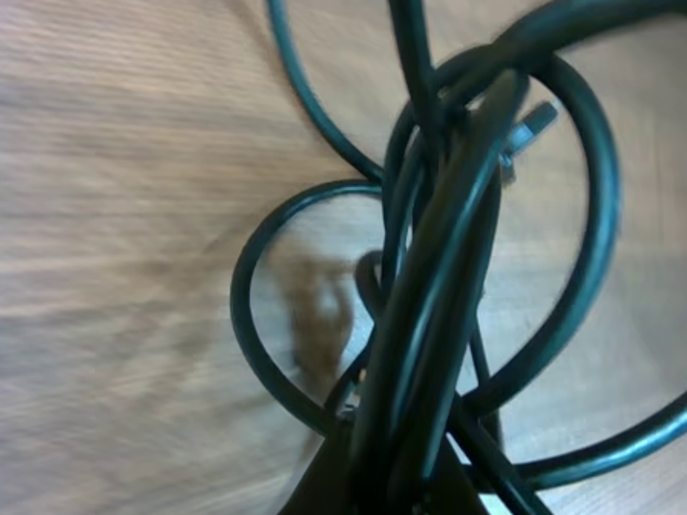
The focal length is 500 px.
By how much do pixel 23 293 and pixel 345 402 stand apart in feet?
0.334

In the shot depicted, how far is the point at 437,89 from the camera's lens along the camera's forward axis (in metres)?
0.097

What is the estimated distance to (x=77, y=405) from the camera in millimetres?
136

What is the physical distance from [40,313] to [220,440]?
61 mm

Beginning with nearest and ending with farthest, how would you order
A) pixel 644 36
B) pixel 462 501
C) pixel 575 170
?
pixel 462 501
pixel 575 170
pixel 644 36

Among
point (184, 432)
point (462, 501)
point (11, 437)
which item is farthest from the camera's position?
point (184, 432)

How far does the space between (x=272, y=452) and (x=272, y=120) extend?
0.111 meters

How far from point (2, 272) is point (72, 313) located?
0.73 inches

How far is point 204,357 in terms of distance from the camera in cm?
15.5

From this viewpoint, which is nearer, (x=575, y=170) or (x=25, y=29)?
(x=25, y=29)

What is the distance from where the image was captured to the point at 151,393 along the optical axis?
14.6 centimetres

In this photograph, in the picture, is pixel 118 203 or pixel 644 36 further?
pixel 644 36

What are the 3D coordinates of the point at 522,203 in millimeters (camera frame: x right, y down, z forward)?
(90, -27, 243)

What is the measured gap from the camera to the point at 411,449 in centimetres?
7.4

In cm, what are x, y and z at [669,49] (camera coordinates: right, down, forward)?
(24.4, -15.6, 35.0)

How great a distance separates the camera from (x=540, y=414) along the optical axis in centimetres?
24.0

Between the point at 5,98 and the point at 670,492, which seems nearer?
the point at 5,98

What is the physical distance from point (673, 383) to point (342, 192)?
0.290 meters

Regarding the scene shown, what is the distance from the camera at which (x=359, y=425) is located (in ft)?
0.251

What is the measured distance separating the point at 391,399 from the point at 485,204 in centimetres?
3.4

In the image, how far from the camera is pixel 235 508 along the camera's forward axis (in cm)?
15.7

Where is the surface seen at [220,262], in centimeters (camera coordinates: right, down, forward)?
(-3.8, 0.2, 15.9)

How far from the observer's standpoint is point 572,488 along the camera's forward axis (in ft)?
0.822
